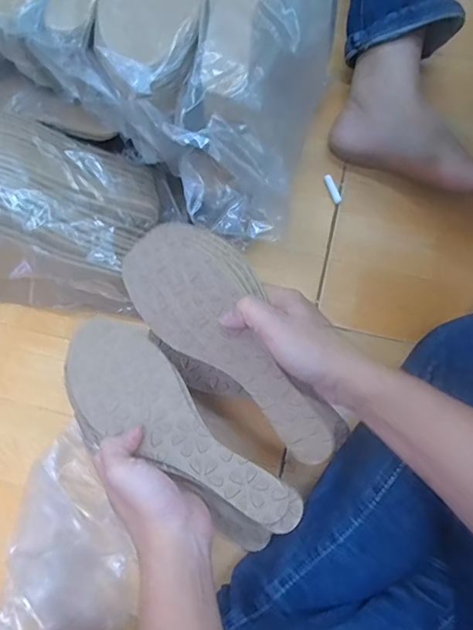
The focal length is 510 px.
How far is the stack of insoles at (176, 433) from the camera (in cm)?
40.9
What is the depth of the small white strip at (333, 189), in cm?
60.2
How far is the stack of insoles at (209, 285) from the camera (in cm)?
41.3
